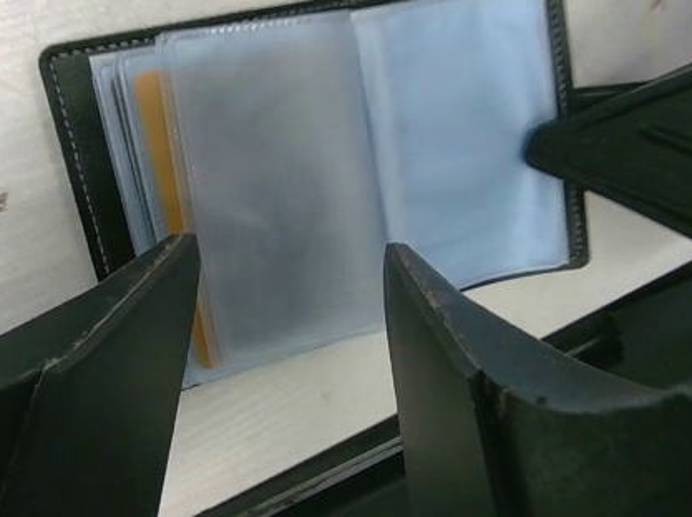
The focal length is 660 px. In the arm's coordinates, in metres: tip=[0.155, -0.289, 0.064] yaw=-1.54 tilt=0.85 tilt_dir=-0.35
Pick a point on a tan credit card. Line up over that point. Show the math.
Tan credit card: pixel (150, 82)
Spot straight below the gripper: (243, 227)
Error right in the picture ≈ -0.025 m
Error up in the picture ≈ 0.040 m
Picture right, in the arm's axes = (cos(yaw), sin(yaw)) = (cos(-1.54), sin(-1.54)) = (0.031, -1.000)
Picture up, in the arm's axes = (-sin(yaw), cos(yaw)) = (1.000, 0.031)
Move = error right · picture right + error up · picture up = -0.025 · (0.031, -1.000) + 0.040 · (1.000, 0.031) = (0.039, 0.026) m
Goal = tip + move = (0.155, -0.289) + (0.039, 0.026) = (0.194, -0.263) m
Distance to move = √(0.039² + 0.026²) = 0.047 m
Already lined up (within 0.02 m)? 0.047 ≥ 0.02, so no
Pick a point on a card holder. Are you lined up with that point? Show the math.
Card holder: pixel (382, 77)
Spot straight below the gripper: (243, 227)
Error right in the picture ≈ 0.041 m
Error up in the picture ≈ 0.042 m
Picture right, in the arm's axes = (cos(yaw), sin(yaw)) = (cos(-1.54), sin(-1.54)) = (0.031, -1.000)
Picture up, in the arm's axes = (-sin(yaw), cos(yaw)) = (1.000, 0.031)
Move = error right · picture right + error up · picture up = 0.041 · (0.031, -1.000) + 0.042 · (1.000, 0.031) = (0.043, -0.040) m
Goal = tip + move = (0.155, -0.289) + (0.043, -0.040) = (0.198, -0.329) m
Distance to move = √(0.043² + (-0.040)²) = 0.059 m
Lined up (within 0.02 m)? 0.059 ≥ 0.02, so no
